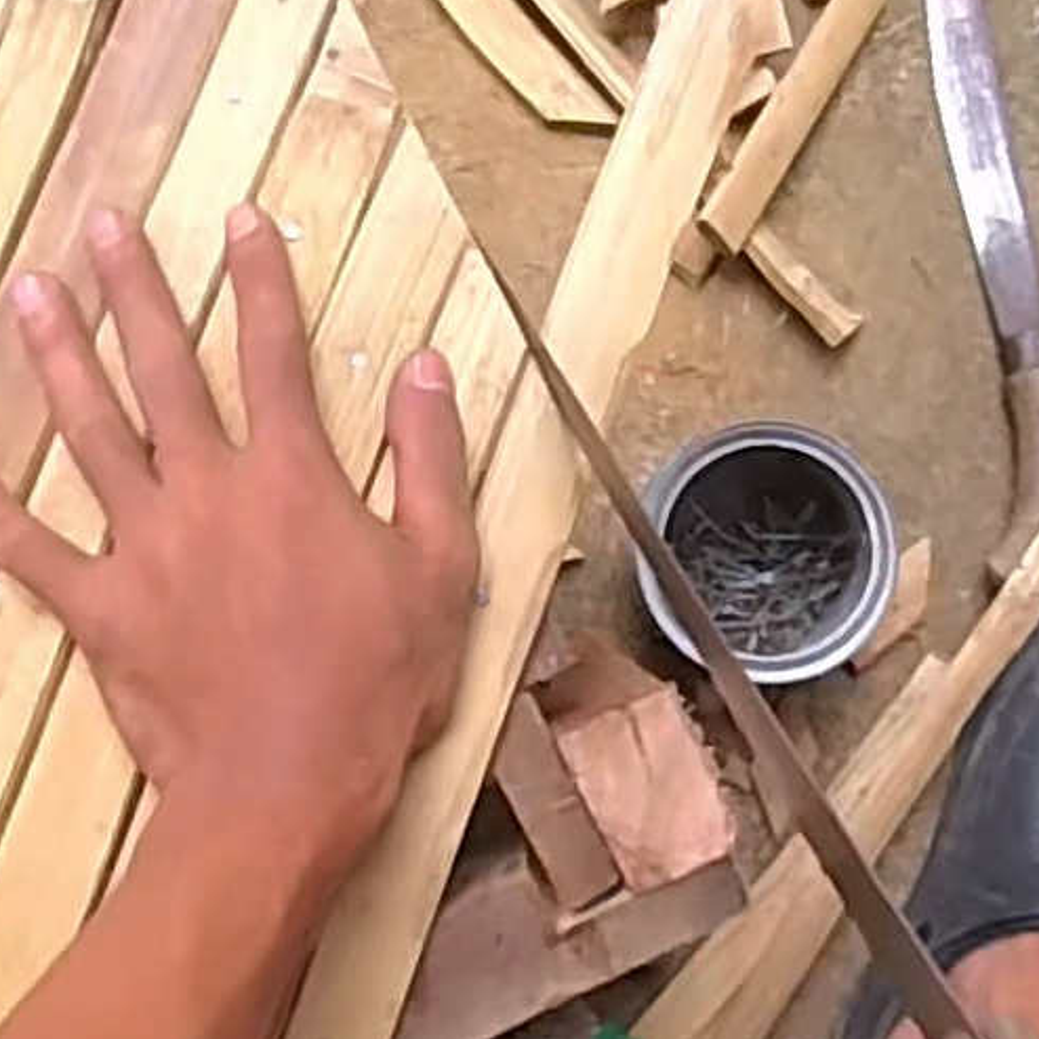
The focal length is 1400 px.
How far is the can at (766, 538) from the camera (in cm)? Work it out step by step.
Endpoints: (766, 421), (766, 687)
True span: about 12.0 cm
Span in pixels = 687 - 421 = 266 px
Distance from the camera = focal length * true span / span in pixels = 1400 * 12.0 / 266 = 63.2 cm
